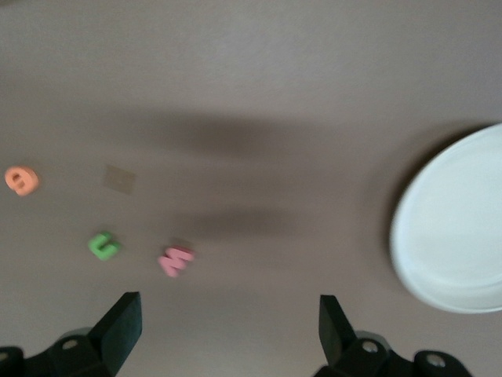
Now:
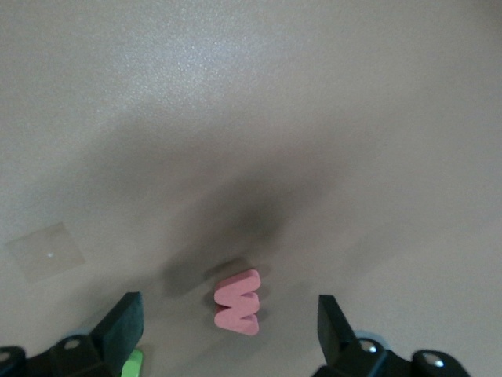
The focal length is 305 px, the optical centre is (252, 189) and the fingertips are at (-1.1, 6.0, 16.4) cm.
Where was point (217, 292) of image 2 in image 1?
[169, 248]
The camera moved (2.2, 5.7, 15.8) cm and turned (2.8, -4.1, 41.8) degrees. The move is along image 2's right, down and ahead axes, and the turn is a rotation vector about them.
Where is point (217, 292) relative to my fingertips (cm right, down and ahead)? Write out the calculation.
Match in image 1: (169, 248)
Lens distortion: small
Corrected for the turn = (169, 248) rotated by (-2.8, 4.1, -41.8) degrees = (255, 295)
Parallax in x = 255 - 217 = 38 px
Pixels from centre = 255 - 252 = 3 px
Depth = (focal length * move right - pixels from centre * move ahead) / parallax = (305 * 2.2 - 3 * 15.8) / 38 = (671 - 47.4) / 38 = 623.6 / 38 = 16.4 cm
Right of the camera = (x - centre x) * depth / focal length = (217 - 252) * 16.4 / 305 = -1.9 cm
Down from the camera = (y - centre y) * depth / focal length = (292 - 189) * 16.4 / 305 = 5.5 cm
Offset = (right, down, depth) - fingertips = (-1.9, 5.5, 16.4) - (-1.1, 6.0, 16.4) = (-0.8, -0.5, 0.0) cm
Would the fingertips close on that exact spot? yes
